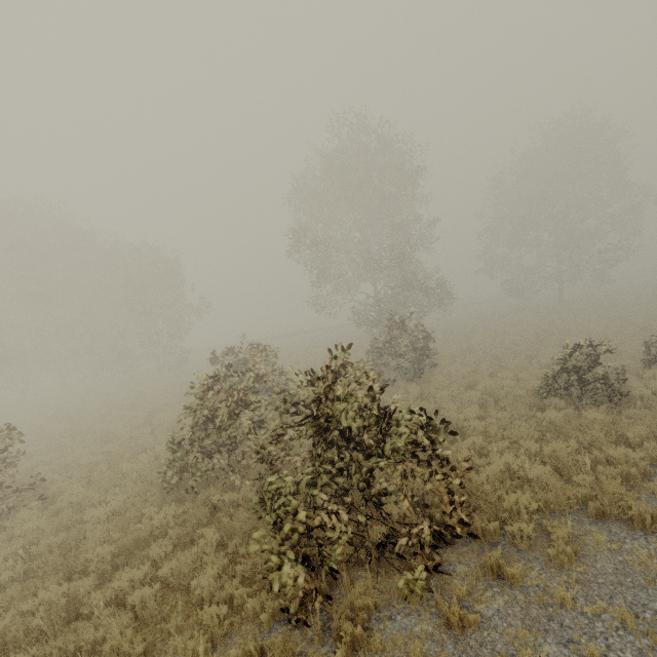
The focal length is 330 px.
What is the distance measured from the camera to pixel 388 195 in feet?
77.1

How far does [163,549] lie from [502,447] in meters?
8.30

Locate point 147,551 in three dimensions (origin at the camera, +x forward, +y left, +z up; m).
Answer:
(6.74, 3.72, -4.58)

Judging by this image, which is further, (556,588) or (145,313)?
(145,313)

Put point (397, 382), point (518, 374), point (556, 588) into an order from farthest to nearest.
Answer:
point (397, 382), point (518, 374), point (556, 588)

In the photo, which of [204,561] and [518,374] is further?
[518,374]

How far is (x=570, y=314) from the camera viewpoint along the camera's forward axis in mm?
28312

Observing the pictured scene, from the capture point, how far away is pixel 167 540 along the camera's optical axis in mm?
6980

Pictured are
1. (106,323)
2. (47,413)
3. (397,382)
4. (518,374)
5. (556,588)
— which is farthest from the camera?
(106,323)

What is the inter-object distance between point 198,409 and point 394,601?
552cm

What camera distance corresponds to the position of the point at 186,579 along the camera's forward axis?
234 inches

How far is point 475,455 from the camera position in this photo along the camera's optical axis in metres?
8.04

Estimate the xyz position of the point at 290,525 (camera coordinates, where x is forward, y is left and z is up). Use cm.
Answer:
(466, 55, -279)

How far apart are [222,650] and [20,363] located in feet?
97.5

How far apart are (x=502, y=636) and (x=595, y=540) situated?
2503 mm

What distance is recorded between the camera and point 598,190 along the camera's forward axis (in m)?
29.2

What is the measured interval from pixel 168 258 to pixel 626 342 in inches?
1376

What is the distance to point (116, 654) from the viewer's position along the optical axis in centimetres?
445

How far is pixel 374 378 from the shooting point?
6.25m
